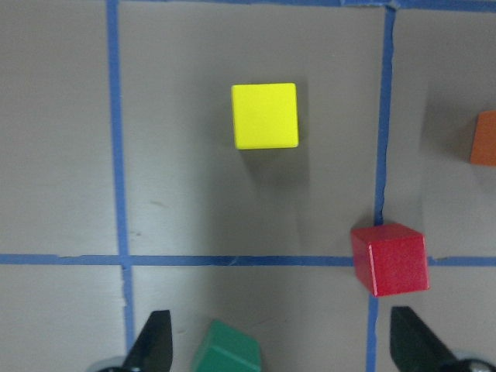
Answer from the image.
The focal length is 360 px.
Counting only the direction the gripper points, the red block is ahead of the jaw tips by 5.3 in.
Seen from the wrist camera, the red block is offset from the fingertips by 4.0 in to the right.
